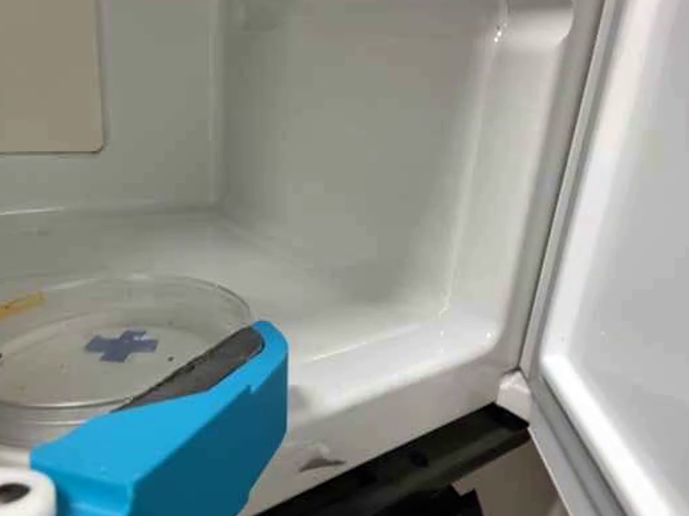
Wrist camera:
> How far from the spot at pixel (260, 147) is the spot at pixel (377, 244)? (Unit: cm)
12 centimeters.
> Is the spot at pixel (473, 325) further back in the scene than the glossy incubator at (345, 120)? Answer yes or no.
No.
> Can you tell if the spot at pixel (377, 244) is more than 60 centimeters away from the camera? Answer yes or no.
No.
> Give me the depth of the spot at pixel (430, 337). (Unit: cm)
27 centimeters.
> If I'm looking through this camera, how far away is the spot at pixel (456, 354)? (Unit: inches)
10 inches.
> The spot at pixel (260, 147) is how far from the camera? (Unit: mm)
386 millimeters.
